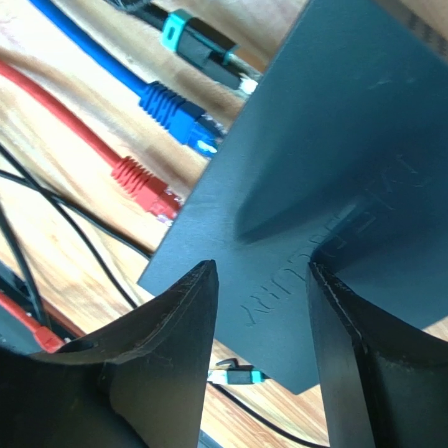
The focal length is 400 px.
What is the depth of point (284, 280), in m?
0.158
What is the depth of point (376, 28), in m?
0.097
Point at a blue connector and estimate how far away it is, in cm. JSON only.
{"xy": [182, 117], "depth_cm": 14.2}
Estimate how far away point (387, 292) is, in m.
0.143
